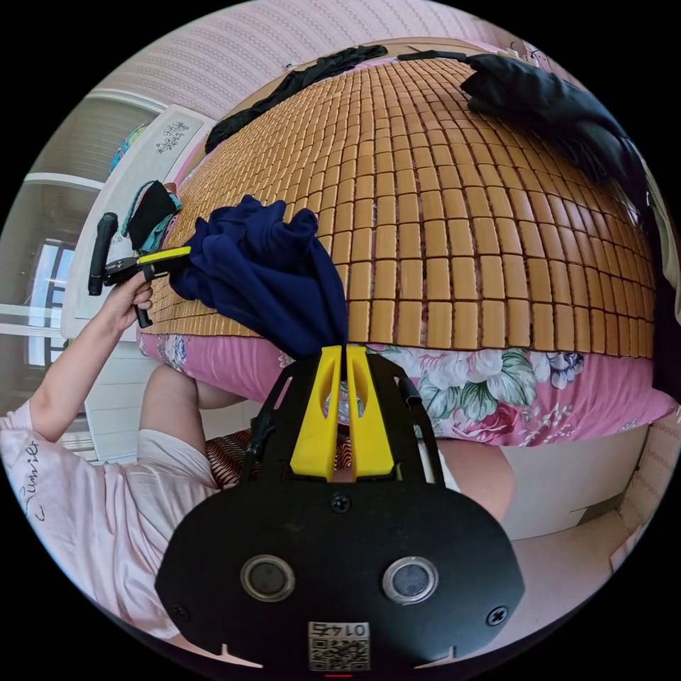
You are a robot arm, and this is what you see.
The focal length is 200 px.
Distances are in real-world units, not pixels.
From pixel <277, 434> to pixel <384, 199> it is 22cm.
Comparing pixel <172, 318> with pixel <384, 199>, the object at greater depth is pixel <172, 318>.
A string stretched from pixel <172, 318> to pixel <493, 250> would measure 61cm.
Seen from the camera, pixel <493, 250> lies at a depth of 12cm.
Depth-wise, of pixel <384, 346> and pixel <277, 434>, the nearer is pixel <277, 434>.
